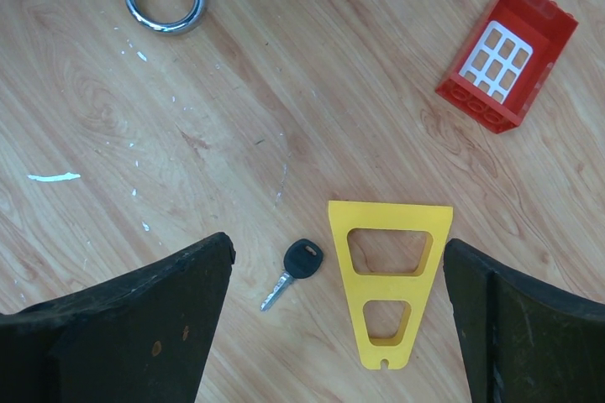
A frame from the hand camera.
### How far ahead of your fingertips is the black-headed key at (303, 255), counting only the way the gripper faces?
approx. 2.4 in

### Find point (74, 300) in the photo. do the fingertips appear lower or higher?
higher

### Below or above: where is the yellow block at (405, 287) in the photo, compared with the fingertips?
below

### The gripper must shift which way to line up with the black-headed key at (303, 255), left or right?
left

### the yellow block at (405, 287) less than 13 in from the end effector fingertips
yes

